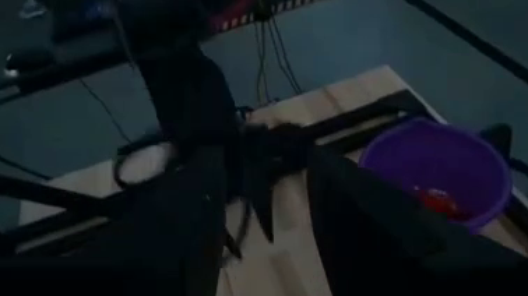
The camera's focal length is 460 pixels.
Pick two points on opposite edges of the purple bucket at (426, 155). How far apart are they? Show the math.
True size ≈ 15.8 cm
Edge pixels: (386, 132), (506, 202)
Size in the image = √((506 − 386)² + (202 − 132)²) = 139 px
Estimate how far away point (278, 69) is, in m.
2.511
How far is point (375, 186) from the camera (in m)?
0.081
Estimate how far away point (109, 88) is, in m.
2.746
